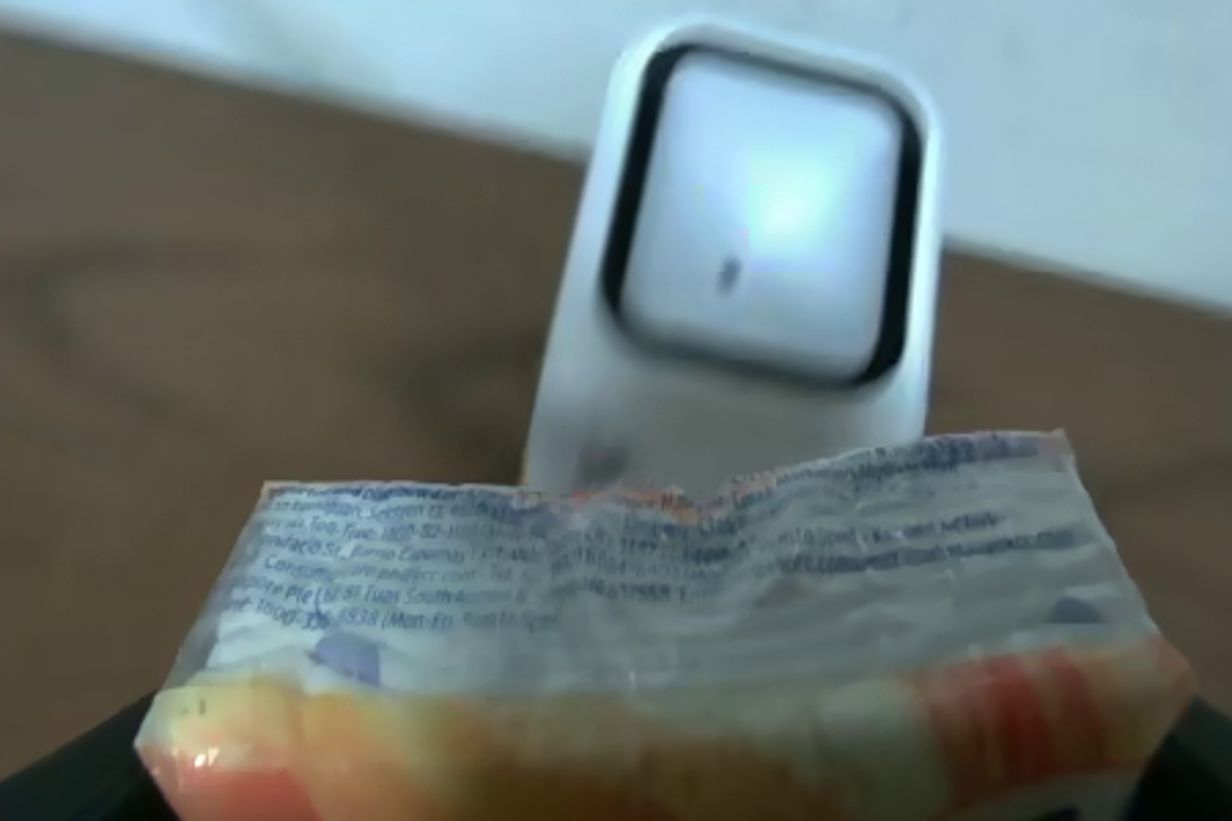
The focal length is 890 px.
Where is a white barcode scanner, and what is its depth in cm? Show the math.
Position in the image: (744, 322)
Endpoints: (573, 243), (933, 315)
Apparent size = √((933 - 573)² + (315 - 243)²) = 367 px
Actual size ≈ 8.5 cm
Depth = focal length · actual size / apparent size = 890 · 8.5 / 367 = 20.6 cm
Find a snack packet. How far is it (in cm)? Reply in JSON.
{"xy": [854, 641], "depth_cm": 6.5}
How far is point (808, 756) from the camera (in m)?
0.06
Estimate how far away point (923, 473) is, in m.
0.08
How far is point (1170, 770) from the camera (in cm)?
6.3
